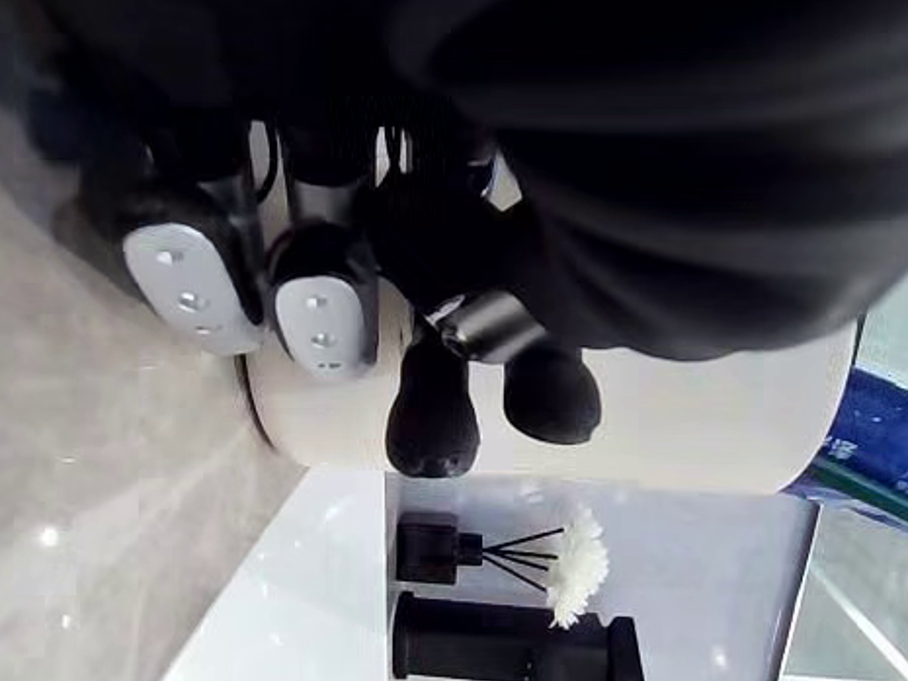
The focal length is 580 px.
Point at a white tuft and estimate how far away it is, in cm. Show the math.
Location: (569, 576)
Edges: (555, 560), (604, 578)
Size in the image = sqrt((604 - 555)^2 + (578 - 560)^2) = 52 px
True size ≈ 3.3 cm
Depth = focal length * true size / size in the image = 580 * 3.3 / 52 = 36.8 cm
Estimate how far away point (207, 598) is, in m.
0.134
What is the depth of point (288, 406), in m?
0.145
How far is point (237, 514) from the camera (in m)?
0.148
